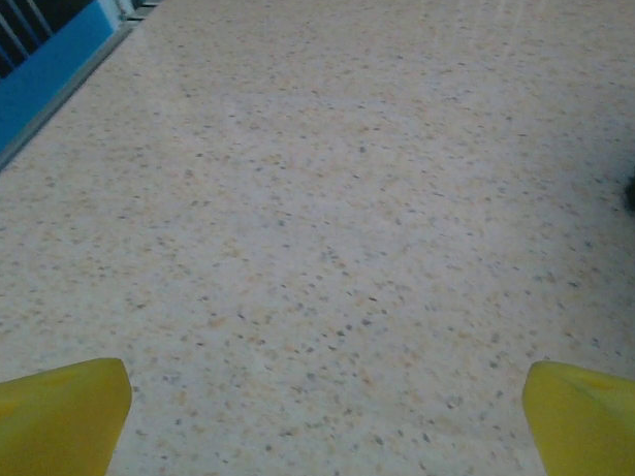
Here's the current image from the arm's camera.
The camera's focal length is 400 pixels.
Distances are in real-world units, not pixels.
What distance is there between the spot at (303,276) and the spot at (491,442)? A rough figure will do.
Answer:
~10cm.
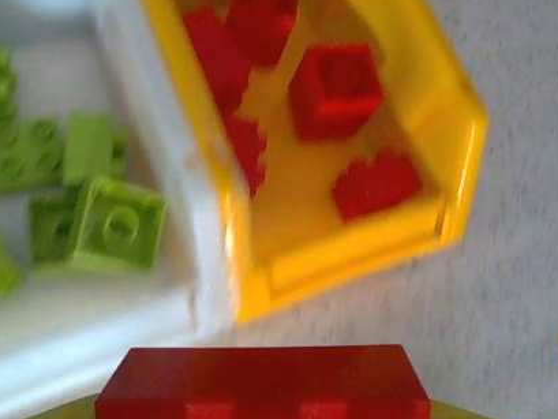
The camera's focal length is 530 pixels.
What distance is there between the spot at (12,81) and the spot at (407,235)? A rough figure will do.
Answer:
~20cm.
